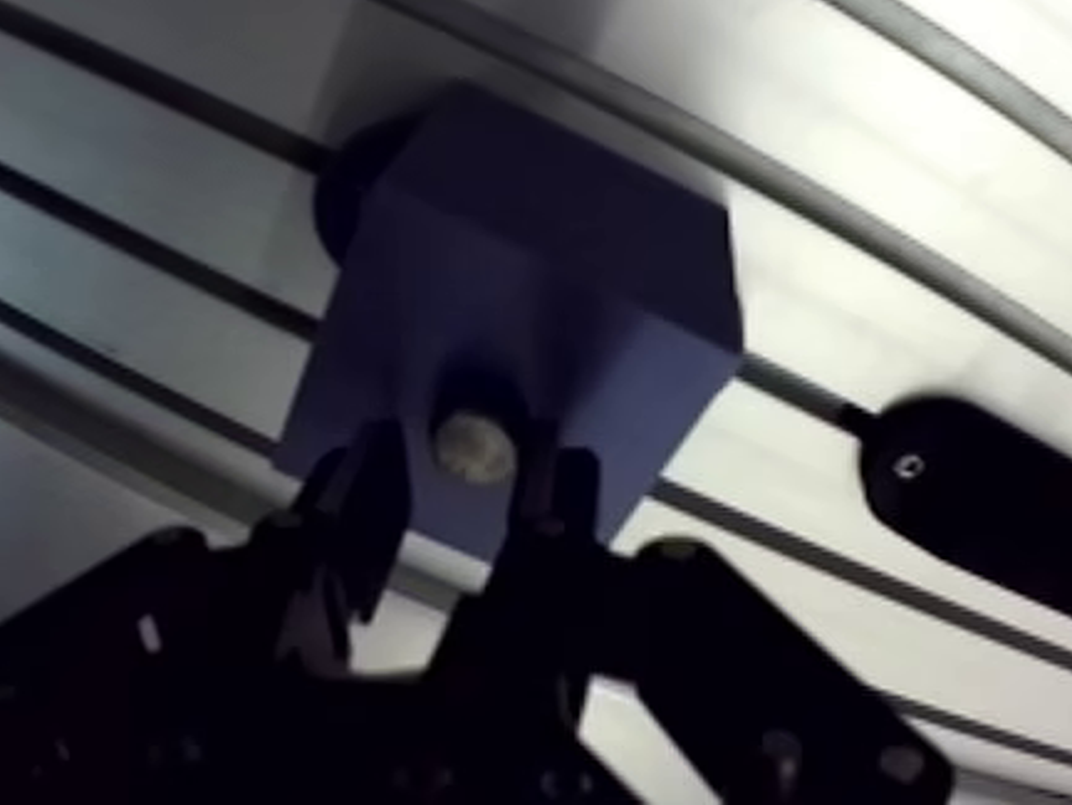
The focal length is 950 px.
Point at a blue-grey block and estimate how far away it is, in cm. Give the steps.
Position in the image: (536, 273)
Edges: (343, 262), (694, 423)
Size in the image = sqrt((694 - 343)**2 + (423 - 262)**2) = 386 px
Actual size ~ 7.3 cm
Distance = focal length * actual size / size in the image = 950 * 7.3 / 386 = 18.0 cm
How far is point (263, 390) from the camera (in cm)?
27.2
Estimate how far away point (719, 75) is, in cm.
21.6
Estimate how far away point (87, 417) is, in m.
0.283
